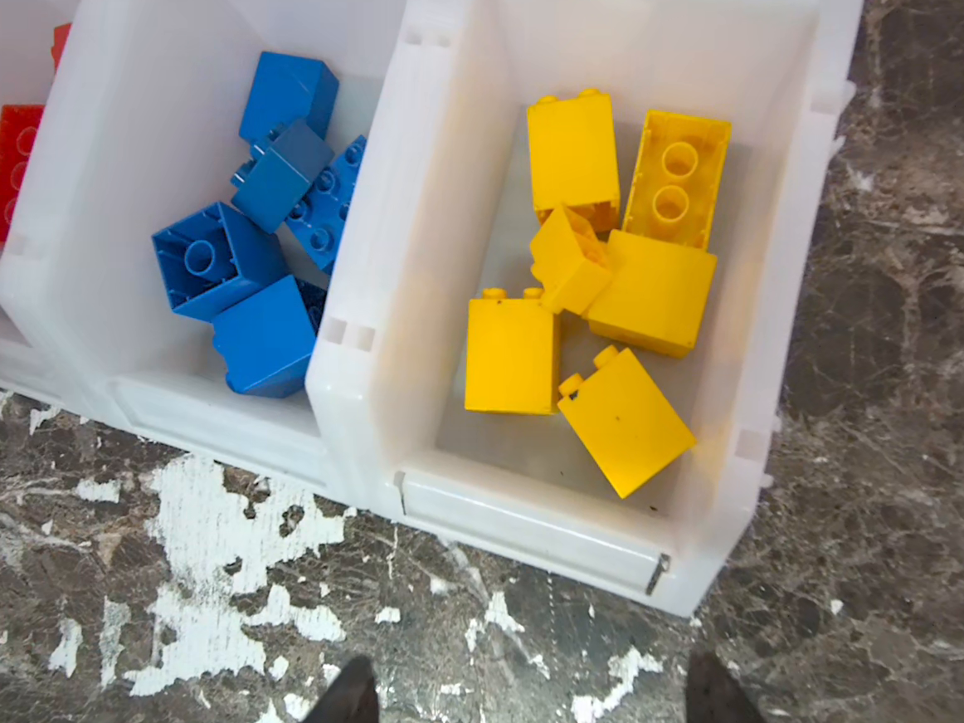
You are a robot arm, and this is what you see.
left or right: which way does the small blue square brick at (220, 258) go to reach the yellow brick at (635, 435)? Right
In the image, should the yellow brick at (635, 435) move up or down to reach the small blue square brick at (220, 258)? Up
